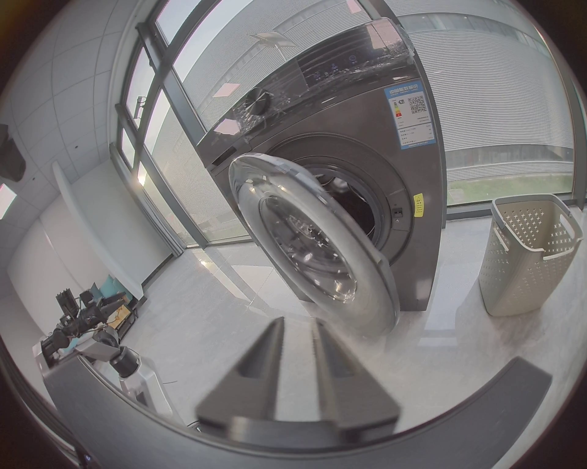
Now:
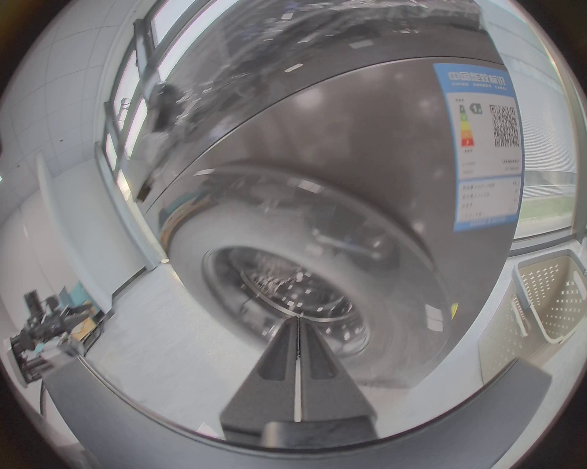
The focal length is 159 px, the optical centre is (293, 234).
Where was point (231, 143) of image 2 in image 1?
[302, 125]
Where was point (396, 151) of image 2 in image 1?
[367, 125]
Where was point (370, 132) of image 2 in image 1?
[357, 120]
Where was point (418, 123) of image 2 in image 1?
[374, 114]
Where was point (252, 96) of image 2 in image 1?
[313, 107]
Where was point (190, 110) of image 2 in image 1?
[279, 109]
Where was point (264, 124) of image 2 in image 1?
[318, 118]
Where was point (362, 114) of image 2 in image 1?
[354, 113]
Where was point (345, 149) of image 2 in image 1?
[349, 126]
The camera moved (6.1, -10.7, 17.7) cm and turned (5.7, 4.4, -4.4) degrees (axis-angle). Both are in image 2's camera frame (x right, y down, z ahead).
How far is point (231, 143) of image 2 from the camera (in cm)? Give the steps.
In image 1: (302, 125)
Lens distortion: too large to triangulate
Estimated depth: about 11.6 cm
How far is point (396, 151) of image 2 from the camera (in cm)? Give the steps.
In image 1: (367, 125)
Lens distortion: too large to triangulate
Estimated depth: about 7.9 cm
